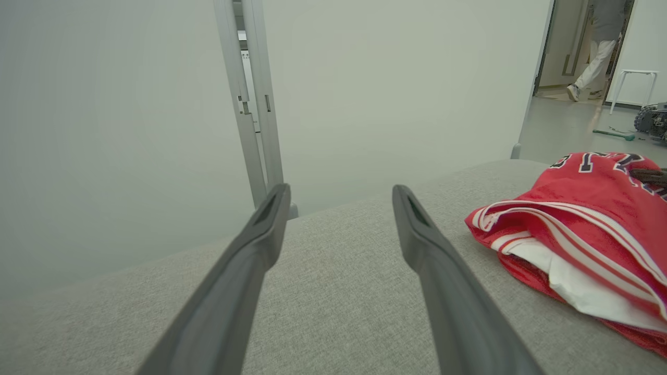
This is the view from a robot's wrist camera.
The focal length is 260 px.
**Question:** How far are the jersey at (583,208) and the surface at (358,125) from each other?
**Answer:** 48.4cm

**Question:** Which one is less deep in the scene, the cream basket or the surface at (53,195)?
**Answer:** Not in this picture

